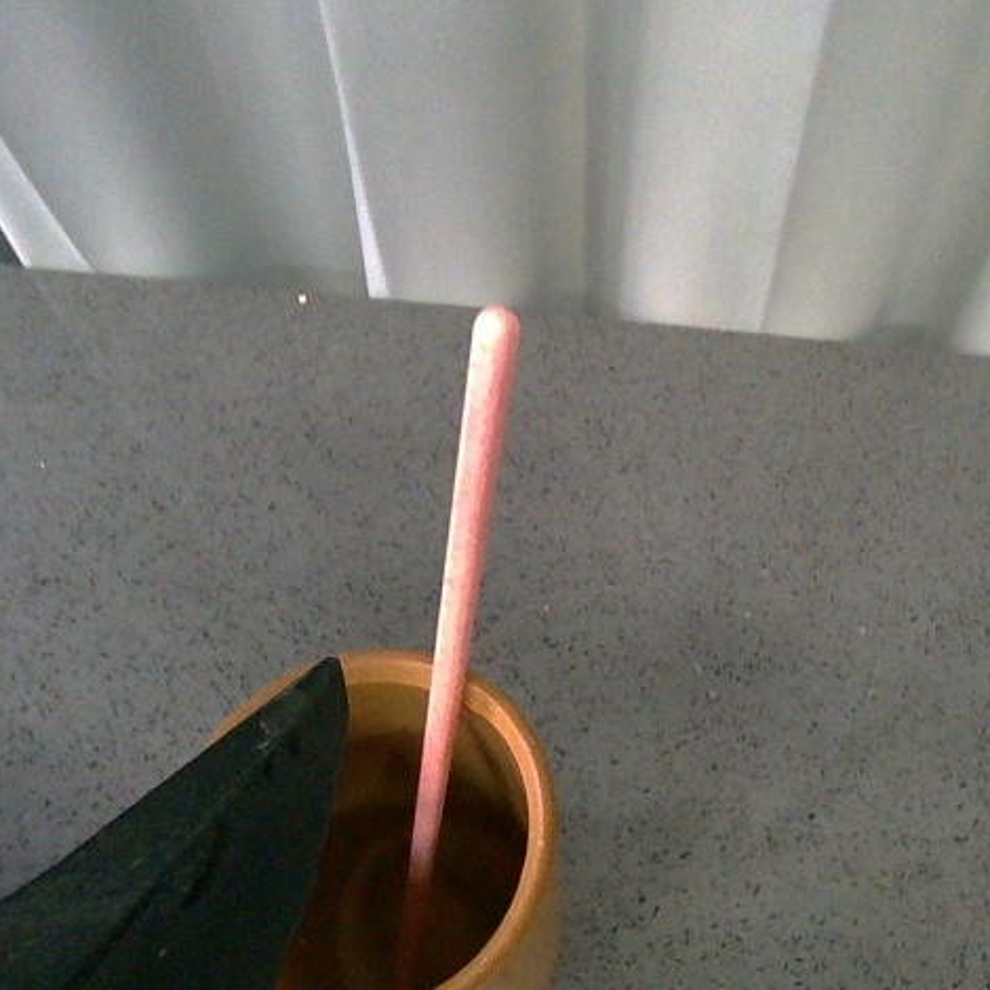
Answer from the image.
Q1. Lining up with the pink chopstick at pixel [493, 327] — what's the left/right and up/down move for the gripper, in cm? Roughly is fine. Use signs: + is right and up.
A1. -3, 2

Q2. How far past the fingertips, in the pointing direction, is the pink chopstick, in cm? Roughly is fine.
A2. 7

